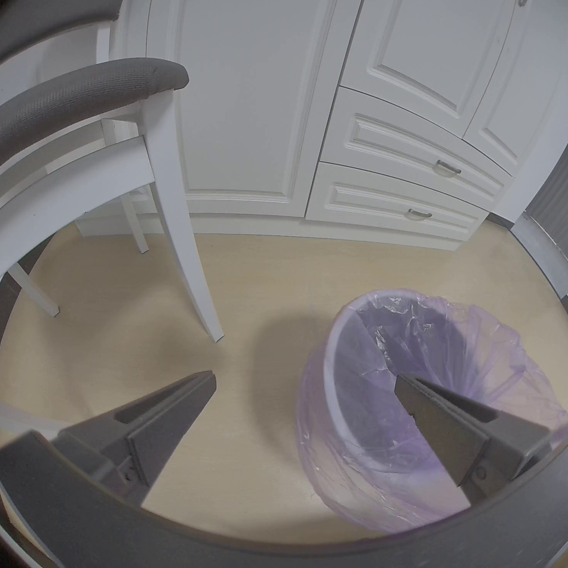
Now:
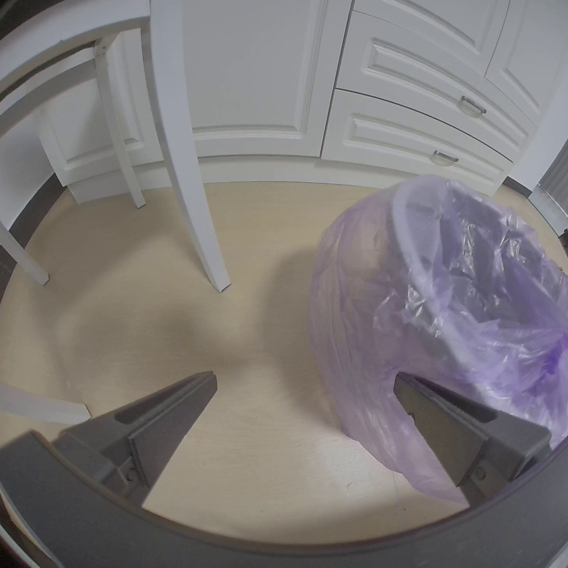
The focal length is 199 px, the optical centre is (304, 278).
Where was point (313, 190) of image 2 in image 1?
[297, 245]
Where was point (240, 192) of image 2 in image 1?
[232, 245]
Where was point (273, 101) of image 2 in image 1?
[264, 170]
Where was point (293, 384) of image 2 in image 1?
[271, 418]
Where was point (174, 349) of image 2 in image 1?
hidden
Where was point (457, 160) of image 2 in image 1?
[431, 215]
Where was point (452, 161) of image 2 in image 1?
[425, 216]
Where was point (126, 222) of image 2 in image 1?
[131, 267]
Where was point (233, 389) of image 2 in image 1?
[225, 421]
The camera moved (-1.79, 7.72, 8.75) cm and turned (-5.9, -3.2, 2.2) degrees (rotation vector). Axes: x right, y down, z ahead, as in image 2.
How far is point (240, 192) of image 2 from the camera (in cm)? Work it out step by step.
In image 1: (232, 245)
Lens distortion: too large to triangulate
Depth by eye ~ 48.9 cm
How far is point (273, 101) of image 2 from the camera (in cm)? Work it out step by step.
In image 1: (264, 170)
Lens distortion: too large to triangulate
Depth by eye ~ 34.2 cm
